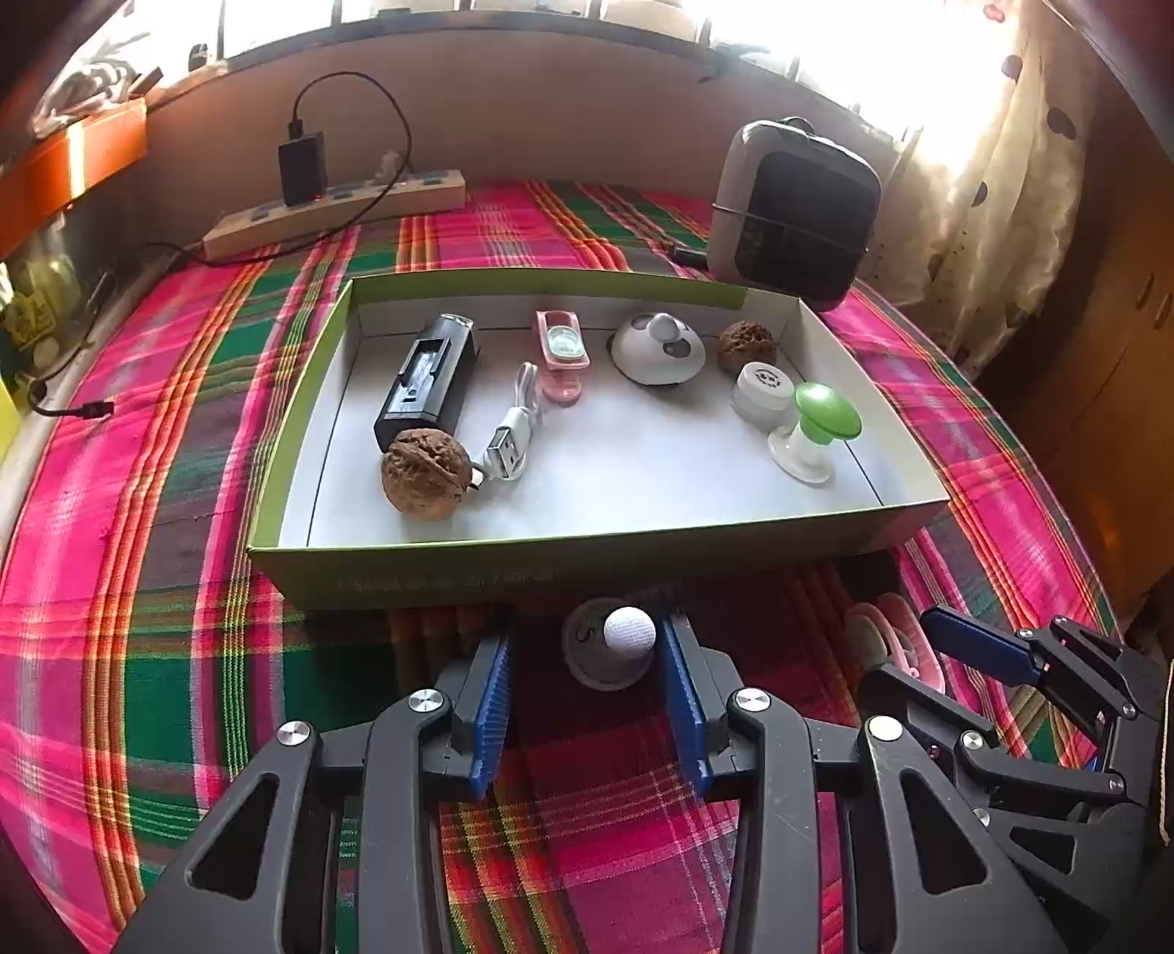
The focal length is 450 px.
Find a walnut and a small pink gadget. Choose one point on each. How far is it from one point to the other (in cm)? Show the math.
Walnut: at (426, 474), depth ≈ 12.6 cm
Small pink gadget: at (562, 353), depth ≈ 17.1 cm
Offset in the image plane ≈ 6.2 cm
Depth offset = 17.1 − 12.6 = 4.5 cm
Distance = √(offset in the image plane² + depth offset²) = √(6.2² + 4.5²) = 7.7 cm
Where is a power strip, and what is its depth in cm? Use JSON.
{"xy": [334, 213], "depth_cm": 28.8}
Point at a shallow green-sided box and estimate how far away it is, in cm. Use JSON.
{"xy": [441, 569], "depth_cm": 10.7}
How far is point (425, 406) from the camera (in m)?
0.144
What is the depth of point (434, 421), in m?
0.143
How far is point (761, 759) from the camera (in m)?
0.062
